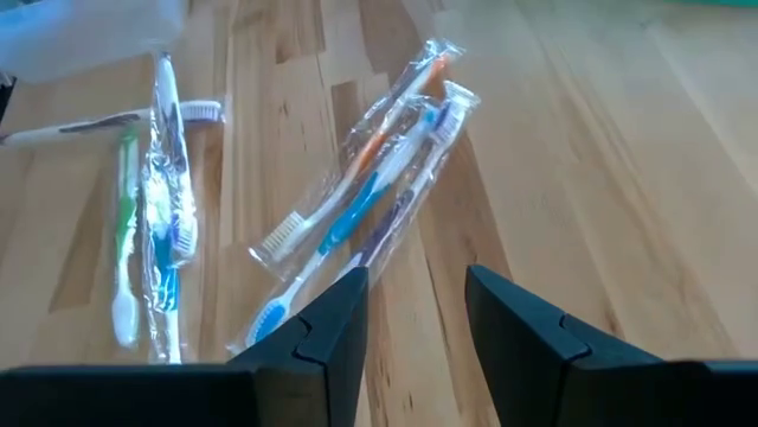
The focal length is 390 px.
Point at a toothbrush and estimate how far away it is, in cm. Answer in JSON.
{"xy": [275, 312], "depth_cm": 21.9}
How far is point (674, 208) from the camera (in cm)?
20.7
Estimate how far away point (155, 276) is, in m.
0.242
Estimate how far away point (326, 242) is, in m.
0.234
